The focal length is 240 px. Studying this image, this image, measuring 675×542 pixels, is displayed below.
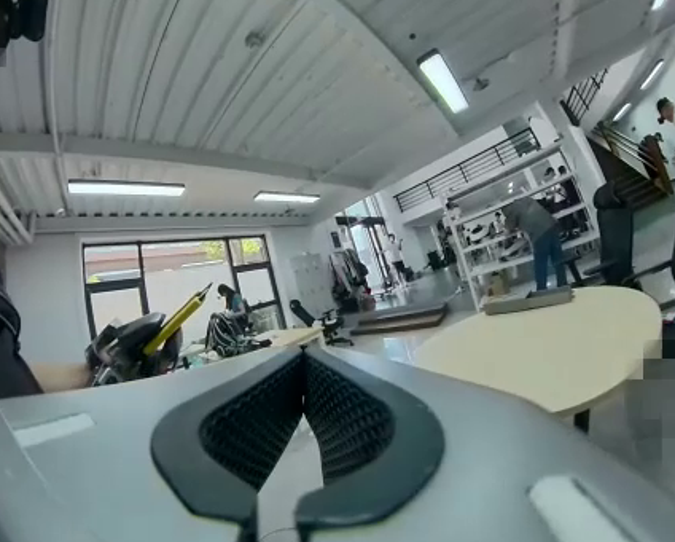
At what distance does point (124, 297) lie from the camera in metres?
3.050

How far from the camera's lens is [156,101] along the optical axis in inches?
51.14

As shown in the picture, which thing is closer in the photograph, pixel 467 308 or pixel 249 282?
pixel 467 308

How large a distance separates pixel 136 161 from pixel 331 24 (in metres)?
2.145

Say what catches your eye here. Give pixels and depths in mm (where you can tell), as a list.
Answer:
- table (564, 348)
- knife (180, 318): 264 mm
- box (526, 300)

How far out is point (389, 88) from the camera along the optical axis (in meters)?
2.124

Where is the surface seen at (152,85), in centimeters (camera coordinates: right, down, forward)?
(-137.0, -135.5, 113.8)

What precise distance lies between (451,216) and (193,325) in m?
4.613

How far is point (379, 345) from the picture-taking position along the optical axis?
3.832m

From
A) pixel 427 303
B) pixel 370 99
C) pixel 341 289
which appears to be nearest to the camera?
pixel 370 99

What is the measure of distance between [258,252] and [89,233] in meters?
3.246

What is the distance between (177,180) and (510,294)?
484.4 centimetres

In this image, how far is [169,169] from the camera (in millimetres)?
2229

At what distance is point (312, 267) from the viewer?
5.213 meters

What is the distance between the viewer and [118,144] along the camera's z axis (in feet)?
4.859

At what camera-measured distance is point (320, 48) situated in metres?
1.402

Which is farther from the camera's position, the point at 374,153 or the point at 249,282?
the point at 249,282

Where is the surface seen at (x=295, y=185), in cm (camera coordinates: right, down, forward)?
(-72.5, -148.7, 397.1)
